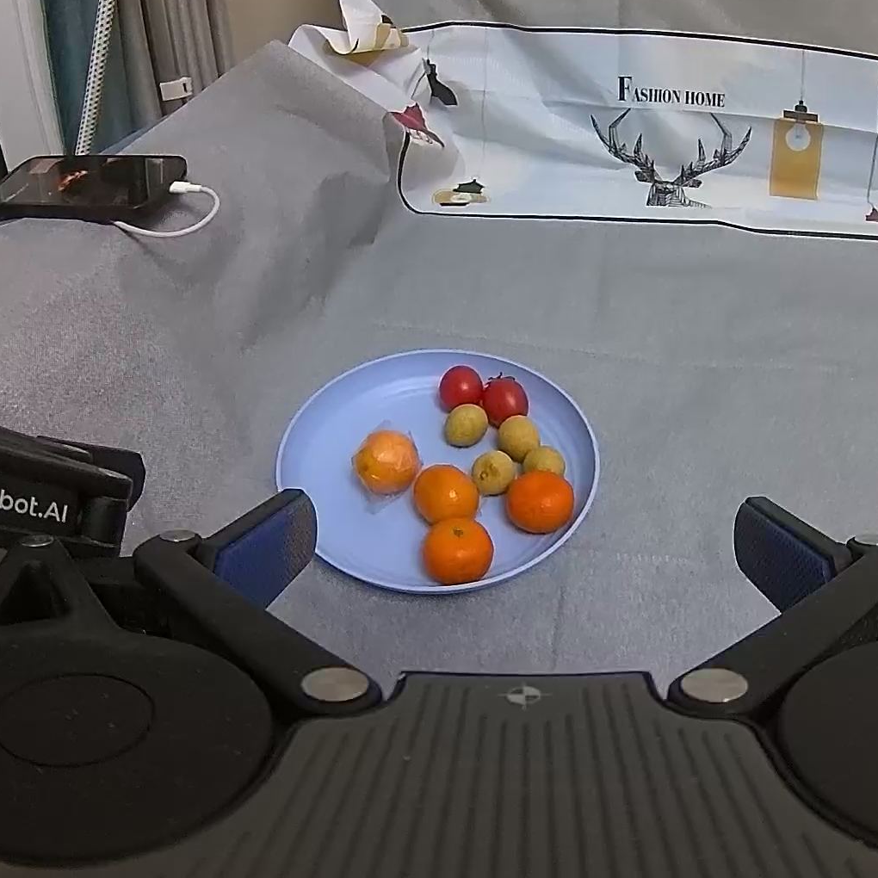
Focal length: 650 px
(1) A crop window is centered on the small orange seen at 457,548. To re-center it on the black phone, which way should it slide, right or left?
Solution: left
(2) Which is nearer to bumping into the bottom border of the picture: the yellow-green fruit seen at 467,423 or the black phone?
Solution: the yellow-green fruit
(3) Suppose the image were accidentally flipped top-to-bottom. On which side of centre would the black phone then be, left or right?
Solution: left
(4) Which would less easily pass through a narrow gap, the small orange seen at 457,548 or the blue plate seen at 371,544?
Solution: the blue plate
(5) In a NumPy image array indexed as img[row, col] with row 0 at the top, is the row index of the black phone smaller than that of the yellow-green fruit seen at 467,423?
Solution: yes
